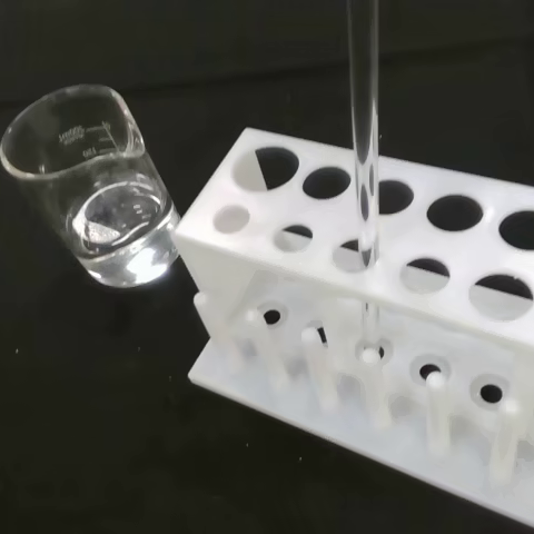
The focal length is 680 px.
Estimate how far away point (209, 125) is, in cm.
47.2
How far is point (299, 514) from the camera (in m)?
0.30
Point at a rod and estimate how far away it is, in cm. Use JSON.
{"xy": [363, 19], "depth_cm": 17.8}
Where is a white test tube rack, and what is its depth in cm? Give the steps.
Location: (486, 394)
Endpoints: (381, 462), (441, 169)
Apparent size = sqrt((441 - 381)^2 + (462 - 169)^2) = 299 px
Physical size ≈ 13.2 cm
Depth = focal length * physical size / apparent size = 680 * 13.2 / 299 = 30.0 cm
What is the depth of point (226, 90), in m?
0.49
